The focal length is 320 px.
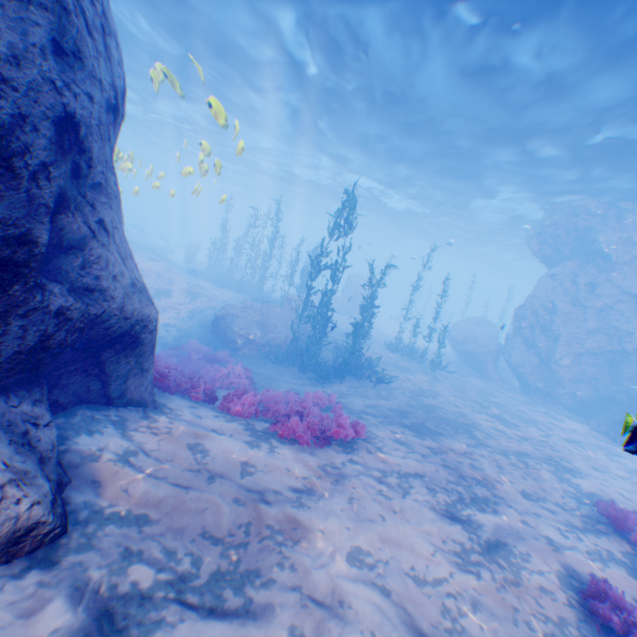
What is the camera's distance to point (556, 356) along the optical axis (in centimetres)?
1842

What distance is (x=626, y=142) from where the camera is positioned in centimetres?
1391

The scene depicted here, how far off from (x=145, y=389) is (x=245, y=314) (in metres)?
11.0

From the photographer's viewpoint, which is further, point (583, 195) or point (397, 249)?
point (397, 249)

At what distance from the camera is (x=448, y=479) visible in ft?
23.1

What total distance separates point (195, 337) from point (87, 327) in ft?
37.9

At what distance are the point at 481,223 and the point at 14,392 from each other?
35526 millimetres

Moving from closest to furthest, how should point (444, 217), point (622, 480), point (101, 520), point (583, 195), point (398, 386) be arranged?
1. point (101, 520)
2. point (622, 480)
3. point (398, 386)
4. point (583, 195)
5. point (444, 217)

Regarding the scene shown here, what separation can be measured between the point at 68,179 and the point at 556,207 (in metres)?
26.4

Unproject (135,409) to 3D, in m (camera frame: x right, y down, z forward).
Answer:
(-3.23, 1.61, 5.64)

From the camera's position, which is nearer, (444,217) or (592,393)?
(592,393)

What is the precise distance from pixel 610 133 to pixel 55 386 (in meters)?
20.7

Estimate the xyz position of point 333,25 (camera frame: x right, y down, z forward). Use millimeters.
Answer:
(596, -11324, 12305)

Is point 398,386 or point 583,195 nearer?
point 398,386

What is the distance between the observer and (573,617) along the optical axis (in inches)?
172

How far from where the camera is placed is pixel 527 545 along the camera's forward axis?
5562mm

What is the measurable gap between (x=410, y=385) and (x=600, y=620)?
1046 cm

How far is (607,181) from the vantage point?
684 inches

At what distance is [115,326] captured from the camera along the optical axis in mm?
4859

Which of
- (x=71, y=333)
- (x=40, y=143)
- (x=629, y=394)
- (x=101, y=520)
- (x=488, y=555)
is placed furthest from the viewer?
(x=629, y=394)

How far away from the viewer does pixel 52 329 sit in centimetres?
370

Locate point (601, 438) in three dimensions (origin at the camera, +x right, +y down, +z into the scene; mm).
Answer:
(12975, 5495, 14594)

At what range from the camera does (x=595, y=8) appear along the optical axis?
29.2 feet
